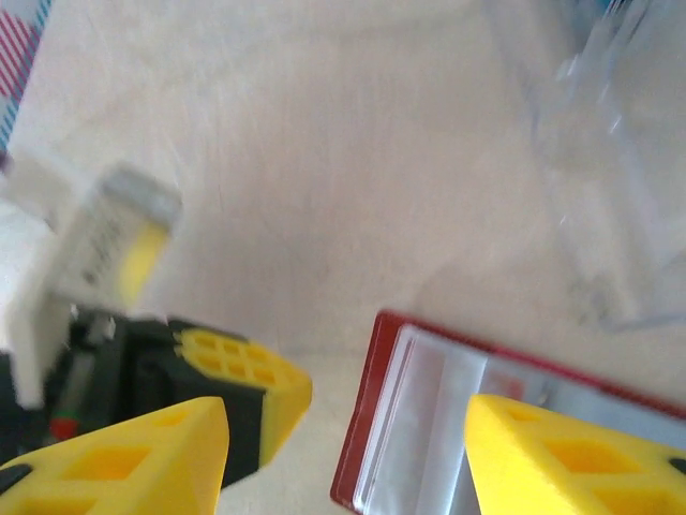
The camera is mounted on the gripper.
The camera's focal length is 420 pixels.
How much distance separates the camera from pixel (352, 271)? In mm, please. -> ~233 mm.
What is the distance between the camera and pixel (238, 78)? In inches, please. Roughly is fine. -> ~11 in.
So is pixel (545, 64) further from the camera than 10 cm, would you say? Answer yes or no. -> Yes.
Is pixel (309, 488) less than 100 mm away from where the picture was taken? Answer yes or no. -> No.
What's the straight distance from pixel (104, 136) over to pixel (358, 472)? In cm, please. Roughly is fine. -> ~34 cm.
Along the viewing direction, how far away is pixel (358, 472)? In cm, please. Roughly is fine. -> ~22 cm.
